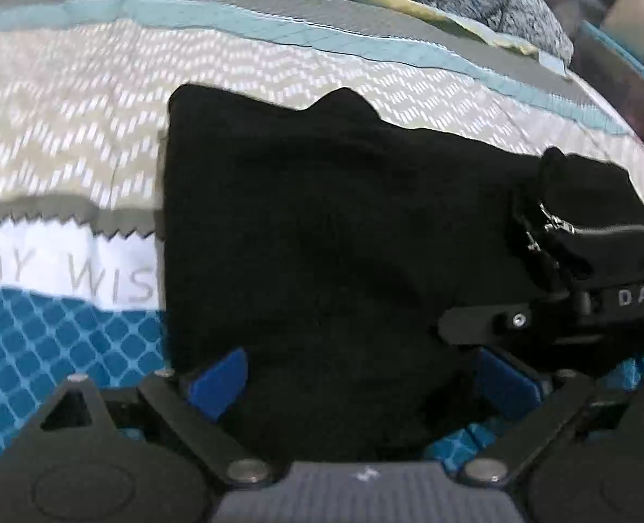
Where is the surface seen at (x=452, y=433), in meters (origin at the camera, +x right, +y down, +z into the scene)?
(0.054, 0.074, 0.156)

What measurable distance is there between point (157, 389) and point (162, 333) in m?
0.08

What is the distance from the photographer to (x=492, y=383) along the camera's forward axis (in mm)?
118

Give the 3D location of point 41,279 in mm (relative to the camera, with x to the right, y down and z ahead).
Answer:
(-126, 8, 149)

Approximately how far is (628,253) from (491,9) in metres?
0.68

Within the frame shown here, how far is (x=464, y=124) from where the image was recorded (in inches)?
14.79

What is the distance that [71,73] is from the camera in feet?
0.81

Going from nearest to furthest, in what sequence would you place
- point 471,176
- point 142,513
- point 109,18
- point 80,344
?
point 142,513, point 80,344, point 471,176, point 109,18

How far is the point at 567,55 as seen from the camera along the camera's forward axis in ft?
2.44

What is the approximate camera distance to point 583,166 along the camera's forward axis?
316 millimetres

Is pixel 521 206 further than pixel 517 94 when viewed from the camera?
No

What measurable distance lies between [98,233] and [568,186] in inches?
13.95

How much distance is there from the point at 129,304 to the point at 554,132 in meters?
0.53

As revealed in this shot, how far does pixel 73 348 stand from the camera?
14.0 centimetres

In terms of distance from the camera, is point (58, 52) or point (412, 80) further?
point (412, 80)

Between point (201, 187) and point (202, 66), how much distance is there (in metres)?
0.18

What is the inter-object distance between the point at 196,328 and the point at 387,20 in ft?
1.76

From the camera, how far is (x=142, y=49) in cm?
30.3

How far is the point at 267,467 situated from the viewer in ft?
0.21

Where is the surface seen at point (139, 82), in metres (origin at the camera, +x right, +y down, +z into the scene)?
(-0.145, -0.136, 0.268)

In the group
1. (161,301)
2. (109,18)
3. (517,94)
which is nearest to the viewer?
(161,301)

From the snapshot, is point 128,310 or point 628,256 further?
point 628,256

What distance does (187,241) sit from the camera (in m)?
0.17
